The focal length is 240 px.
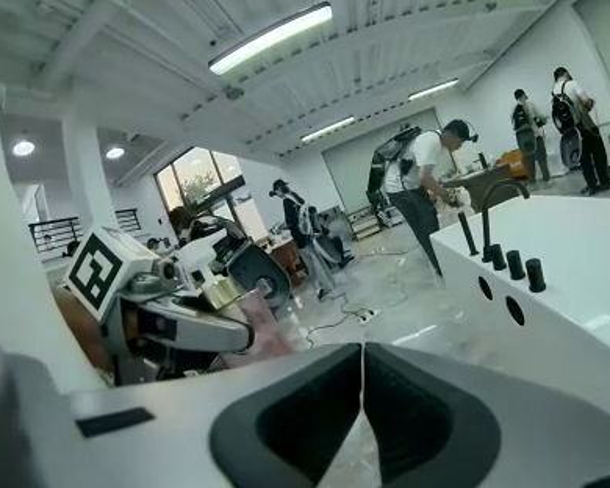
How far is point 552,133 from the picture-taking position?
2.314m

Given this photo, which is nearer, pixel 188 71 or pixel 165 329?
pixel 165 329

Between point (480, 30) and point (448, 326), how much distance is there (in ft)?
14.848

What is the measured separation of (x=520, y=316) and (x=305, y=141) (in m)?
5.021

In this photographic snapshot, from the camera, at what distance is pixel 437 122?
407.8cm

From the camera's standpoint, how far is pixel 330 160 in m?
4.839

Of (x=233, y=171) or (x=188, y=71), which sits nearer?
(x=188, y=71)

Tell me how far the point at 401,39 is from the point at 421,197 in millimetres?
2598

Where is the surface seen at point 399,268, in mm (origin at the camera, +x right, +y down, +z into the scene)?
(1110, 301, 2643)

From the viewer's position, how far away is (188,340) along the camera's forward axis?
0.196 metres

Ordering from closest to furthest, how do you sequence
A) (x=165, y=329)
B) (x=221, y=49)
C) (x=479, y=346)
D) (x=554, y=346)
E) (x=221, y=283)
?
(x=165, y=329)
(x=221, y=283)
(x=554, y=346)
(x=479, y=346)
(x=221, y=49)

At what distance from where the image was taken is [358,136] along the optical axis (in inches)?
181.34

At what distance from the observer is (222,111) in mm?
3174

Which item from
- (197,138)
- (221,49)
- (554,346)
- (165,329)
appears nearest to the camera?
(165,329)

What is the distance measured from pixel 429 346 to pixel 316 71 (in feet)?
11.880

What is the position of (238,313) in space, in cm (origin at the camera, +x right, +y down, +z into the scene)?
(-6.5, 6.7, 23.1)

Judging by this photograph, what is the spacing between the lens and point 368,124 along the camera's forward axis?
4.474 m

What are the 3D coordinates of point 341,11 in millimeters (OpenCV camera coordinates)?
(227, -2435, 1838)

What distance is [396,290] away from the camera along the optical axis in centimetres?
215.4

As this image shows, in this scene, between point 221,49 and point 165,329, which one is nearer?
point 165,329

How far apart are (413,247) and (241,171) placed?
3.777m

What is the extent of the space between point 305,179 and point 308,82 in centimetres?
210.2

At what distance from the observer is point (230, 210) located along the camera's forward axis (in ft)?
16.591
